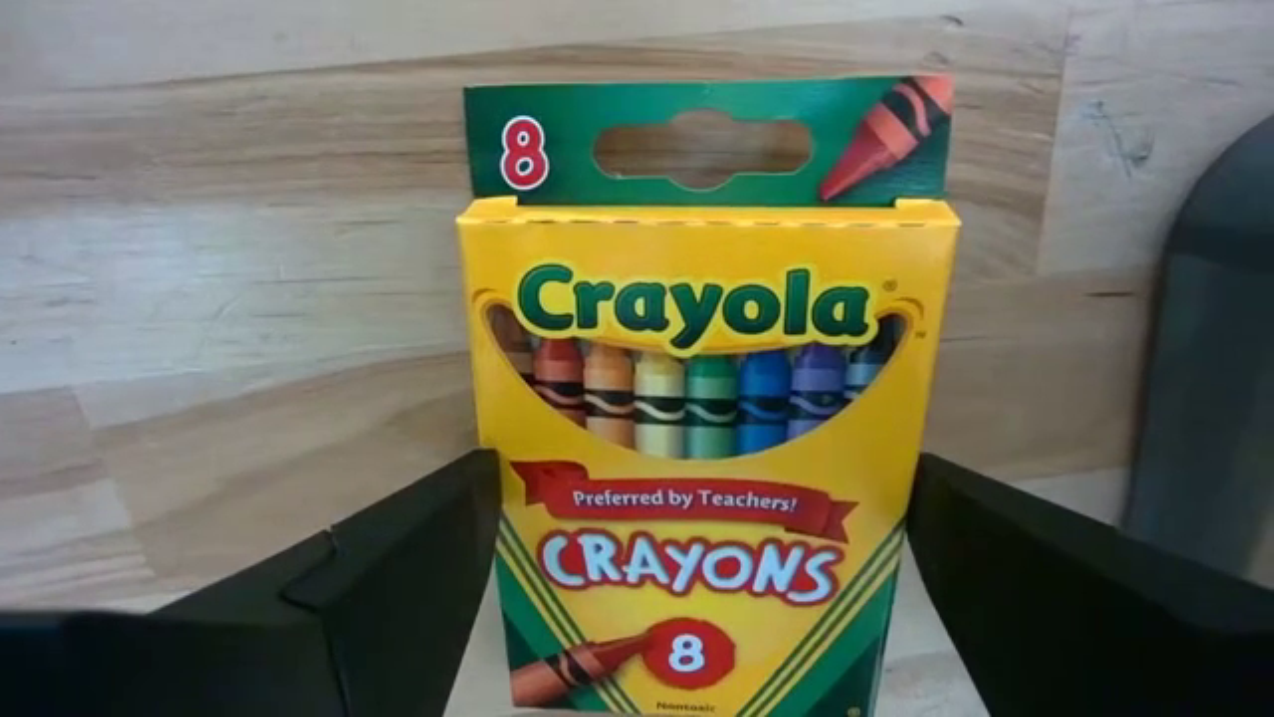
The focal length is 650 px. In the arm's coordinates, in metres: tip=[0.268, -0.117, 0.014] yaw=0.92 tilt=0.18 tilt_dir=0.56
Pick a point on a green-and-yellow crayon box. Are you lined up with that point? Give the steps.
Green-and-yellow crayon box: pixel (697, 439)
Spot straight below the gripper: (701, 476)
Gap right in the image: about -0.003 m
Gap up in the image: about 0.012 m
Image right, in the arm's axes = (cos(yaw), sin(yaw)) = (cos(0.92), sin(0.92)) = (0.606, 0.796)
Image up, in the arm's axes = (-sin(yaw), cos(yaw)) = (-0.796, 0.606)
Move = gap right * image right + gap up * image up = -0.003 * (0.606, 0.796) + 0.012 * (-0.796, 0.606) = (-0.011, 0.005) m
Target = tip + move = (0.268, -0.117) + (-0.011, 0.005) = (0.257, -0.112) m
Distance to move = sqrt((-0.011)^2 + 0.005^2) = 0.012 m
Lined up (within 0.02 m)? 0.012 < 0.02, so yes
